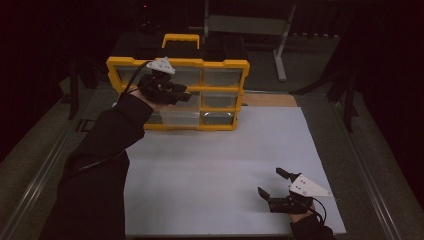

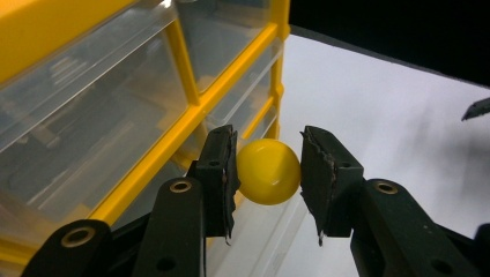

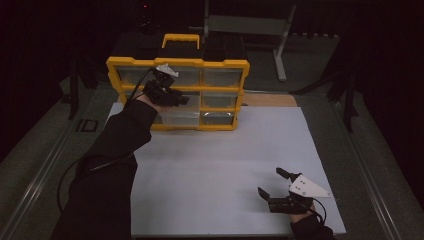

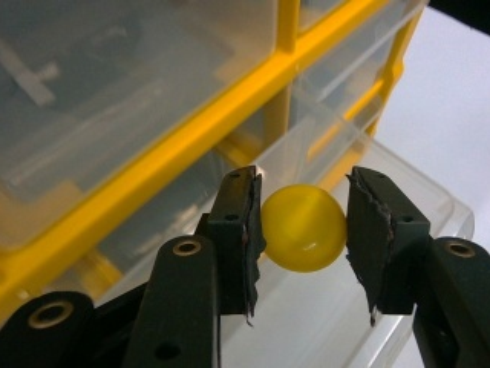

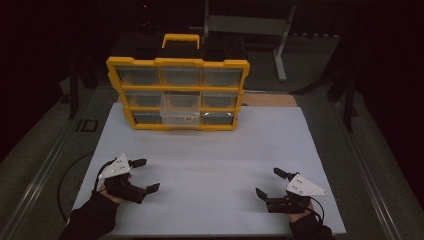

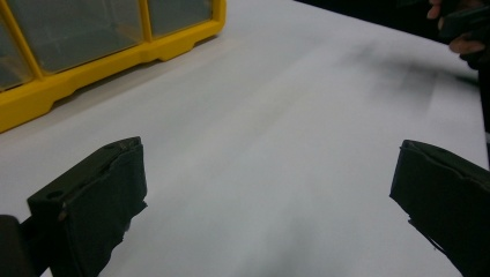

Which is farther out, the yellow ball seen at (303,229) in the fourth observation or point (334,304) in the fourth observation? point (334,304) in the fourth observation
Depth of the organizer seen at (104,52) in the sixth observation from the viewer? 258 mm
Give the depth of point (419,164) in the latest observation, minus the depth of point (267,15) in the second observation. -148 mm
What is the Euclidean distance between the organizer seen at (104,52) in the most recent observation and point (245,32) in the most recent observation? 232 mm
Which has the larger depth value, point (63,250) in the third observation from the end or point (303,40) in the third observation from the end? point (303,40) in the third observation from the end
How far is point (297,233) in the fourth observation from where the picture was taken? 86 mm
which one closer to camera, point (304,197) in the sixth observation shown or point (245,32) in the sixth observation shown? point (304,197) in the sixth observation shown
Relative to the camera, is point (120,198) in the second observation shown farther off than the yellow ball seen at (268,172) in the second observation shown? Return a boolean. true
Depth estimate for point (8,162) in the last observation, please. 185 mm
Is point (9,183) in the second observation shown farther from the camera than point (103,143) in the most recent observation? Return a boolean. false
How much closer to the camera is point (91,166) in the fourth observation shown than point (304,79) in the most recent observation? 230 mm
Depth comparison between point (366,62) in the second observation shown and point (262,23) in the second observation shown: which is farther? point (366,62) in the second observation shown
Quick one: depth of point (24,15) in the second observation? 73 mm
